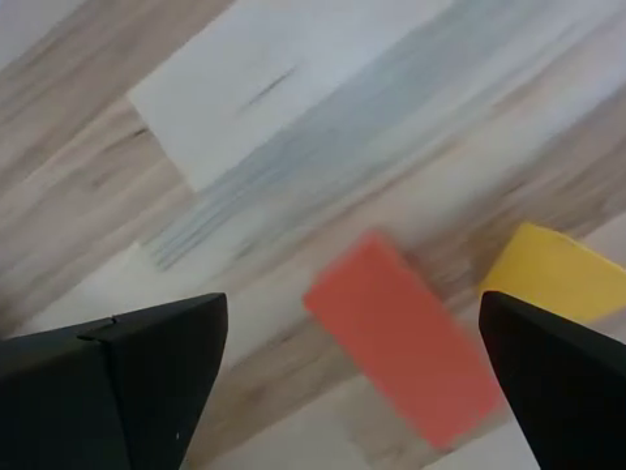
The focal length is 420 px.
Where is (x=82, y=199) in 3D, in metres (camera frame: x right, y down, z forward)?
(-0.091, -0.014, 0.167)

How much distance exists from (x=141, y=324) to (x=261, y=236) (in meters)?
0.088

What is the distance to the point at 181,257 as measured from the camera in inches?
6.56

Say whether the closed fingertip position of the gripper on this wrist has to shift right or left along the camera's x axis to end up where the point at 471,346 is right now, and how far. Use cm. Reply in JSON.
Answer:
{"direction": "right", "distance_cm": 3.8}

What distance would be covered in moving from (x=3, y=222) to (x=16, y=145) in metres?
0.032

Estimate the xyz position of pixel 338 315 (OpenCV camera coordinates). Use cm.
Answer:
(0.8, 2.6, 13.7)

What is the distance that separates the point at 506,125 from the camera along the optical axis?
149 mm

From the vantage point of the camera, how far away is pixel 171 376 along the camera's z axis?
0.075 meters

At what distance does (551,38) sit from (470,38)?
2.7 centimetres

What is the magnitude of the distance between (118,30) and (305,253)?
0.109 meters

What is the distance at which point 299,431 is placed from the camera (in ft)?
0.563

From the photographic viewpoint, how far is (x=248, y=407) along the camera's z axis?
0.172 meters

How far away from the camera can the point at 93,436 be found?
54 millimetres

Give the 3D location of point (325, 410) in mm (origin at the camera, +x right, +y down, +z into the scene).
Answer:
(5, 71, 169)

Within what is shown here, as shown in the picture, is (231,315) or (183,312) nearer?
(183,312)

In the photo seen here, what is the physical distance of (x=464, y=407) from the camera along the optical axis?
134 millimetres

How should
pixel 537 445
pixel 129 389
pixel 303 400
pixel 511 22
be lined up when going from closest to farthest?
pixel 129 389 → pixel 537 445 → pixel 511 22 → pixel 303 400

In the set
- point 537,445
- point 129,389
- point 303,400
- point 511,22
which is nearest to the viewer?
point 129,389

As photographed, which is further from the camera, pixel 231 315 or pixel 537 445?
pixel 231 315

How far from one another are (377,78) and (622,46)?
0.083 metres

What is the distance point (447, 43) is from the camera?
14.7 centimetres

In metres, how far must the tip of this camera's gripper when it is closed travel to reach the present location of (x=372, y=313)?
0.026

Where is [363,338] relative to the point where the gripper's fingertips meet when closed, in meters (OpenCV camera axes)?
(0.005, 0.013, 0.026)

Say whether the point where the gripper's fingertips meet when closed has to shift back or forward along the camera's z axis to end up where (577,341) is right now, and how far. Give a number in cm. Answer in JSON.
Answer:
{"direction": "back", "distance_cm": 3.4}

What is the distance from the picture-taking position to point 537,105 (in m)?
0.147

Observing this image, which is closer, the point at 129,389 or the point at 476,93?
the point at 129,389

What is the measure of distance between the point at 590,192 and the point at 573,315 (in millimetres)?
45
